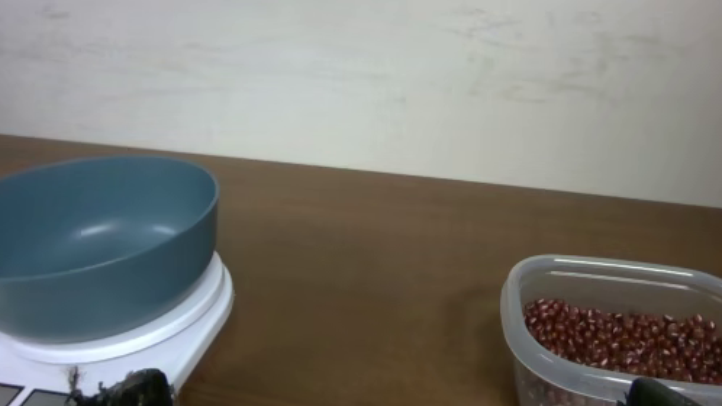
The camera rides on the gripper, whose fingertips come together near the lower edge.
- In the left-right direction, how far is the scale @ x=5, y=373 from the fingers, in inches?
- Left by 9.5 in.
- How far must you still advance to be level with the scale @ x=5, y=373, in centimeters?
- 14.5 cm.
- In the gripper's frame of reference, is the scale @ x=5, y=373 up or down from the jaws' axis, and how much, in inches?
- Down by 5.0 in.
